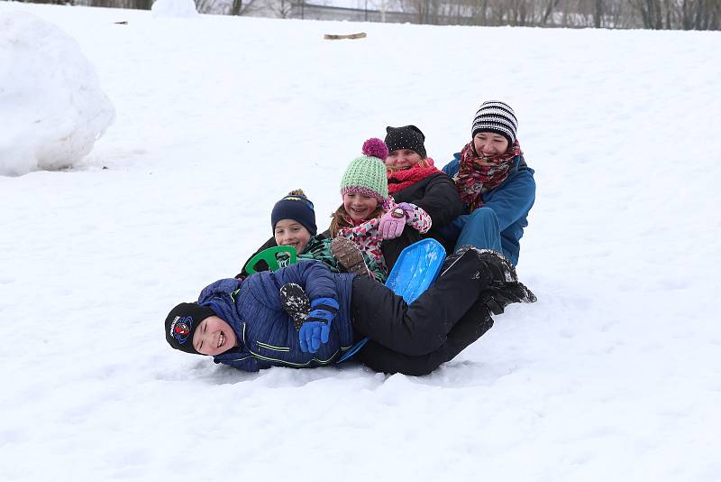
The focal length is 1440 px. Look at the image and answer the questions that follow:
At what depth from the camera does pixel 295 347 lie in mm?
6723

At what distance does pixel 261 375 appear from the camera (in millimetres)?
6785

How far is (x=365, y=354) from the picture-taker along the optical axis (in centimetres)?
698

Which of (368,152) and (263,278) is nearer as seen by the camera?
(263,278)

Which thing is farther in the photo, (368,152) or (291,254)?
(368,152)

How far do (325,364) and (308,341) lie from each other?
74cm

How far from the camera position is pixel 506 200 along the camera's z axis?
863 cm

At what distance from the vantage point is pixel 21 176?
16547mm

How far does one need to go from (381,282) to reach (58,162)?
1032 cm

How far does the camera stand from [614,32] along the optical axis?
27.0 m

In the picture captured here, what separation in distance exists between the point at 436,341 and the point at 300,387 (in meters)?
0.70

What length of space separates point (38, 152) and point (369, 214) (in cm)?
953

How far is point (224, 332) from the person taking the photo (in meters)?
6.66

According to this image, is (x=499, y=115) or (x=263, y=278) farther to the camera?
(x=499, y=115)

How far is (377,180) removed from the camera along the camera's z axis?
7980 mm

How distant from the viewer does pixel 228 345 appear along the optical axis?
22.0 ft

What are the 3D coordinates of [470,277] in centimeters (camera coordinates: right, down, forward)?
(52, 17, 691)

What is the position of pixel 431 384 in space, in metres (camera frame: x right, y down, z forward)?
(0.32, 0.66, 6.62)

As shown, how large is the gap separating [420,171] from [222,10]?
234 ft

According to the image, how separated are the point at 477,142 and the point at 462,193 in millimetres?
421

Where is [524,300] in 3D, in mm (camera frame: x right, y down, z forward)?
(833, 301, 7348)
